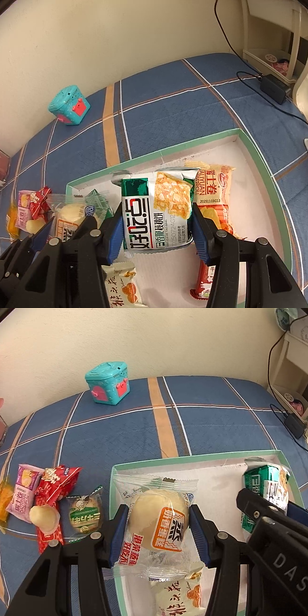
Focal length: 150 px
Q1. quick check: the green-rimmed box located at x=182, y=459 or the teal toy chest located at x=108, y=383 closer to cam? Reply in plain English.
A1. The green-rimmed box is closer.

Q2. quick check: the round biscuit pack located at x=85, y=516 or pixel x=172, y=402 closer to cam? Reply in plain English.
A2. The round biscuit pack located at x=85, y=516 is closer.

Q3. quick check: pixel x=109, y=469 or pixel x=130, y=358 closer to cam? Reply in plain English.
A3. Pixel x=109, y=469 is closer.

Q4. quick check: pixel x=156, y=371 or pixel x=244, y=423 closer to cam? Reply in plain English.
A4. Pixel x=244, y=423 is closer.

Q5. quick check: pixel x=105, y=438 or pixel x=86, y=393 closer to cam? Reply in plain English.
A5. Pixel x=105, y=438 is closer.

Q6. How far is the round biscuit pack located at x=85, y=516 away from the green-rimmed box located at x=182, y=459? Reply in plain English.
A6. roughly 0.152 m

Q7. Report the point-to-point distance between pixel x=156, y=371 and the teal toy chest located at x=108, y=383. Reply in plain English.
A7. 0.199 m or so.

